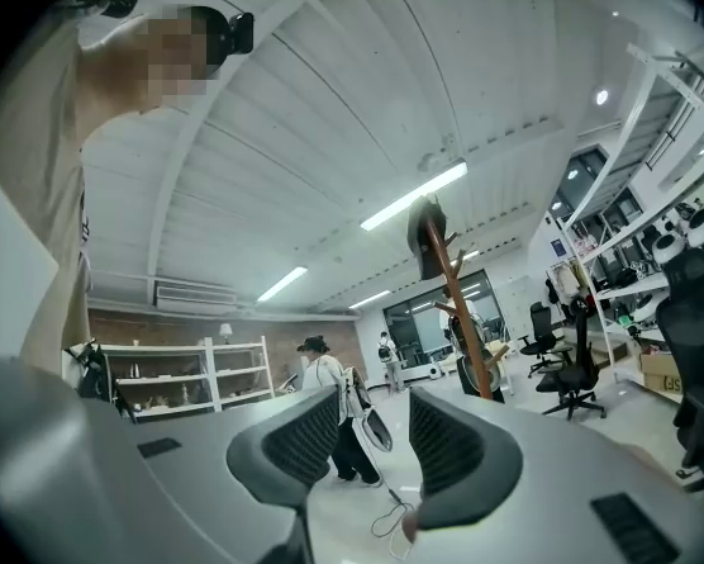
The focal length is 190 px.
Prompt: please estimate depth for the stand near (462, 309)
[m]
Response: 0.47 m

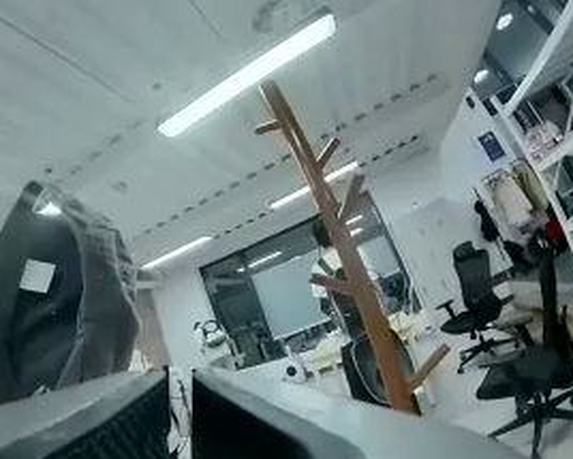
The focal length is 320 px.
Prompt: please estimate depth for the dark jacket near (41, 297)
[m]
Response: 0.23 m

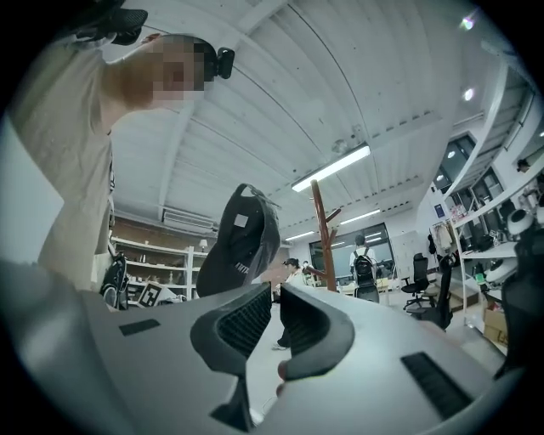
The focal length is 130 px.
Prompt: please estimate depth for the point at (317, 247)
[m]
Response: 4.91 m

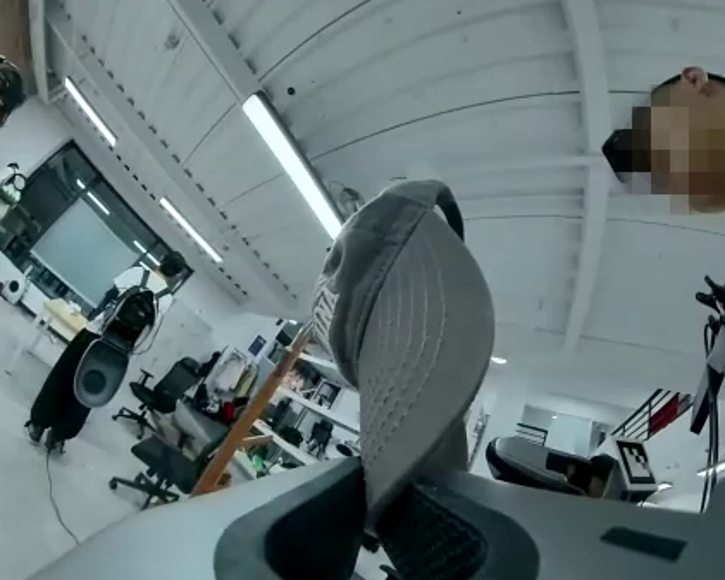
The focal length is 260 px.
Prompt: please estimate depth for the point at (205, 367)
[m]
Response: 4.67 m

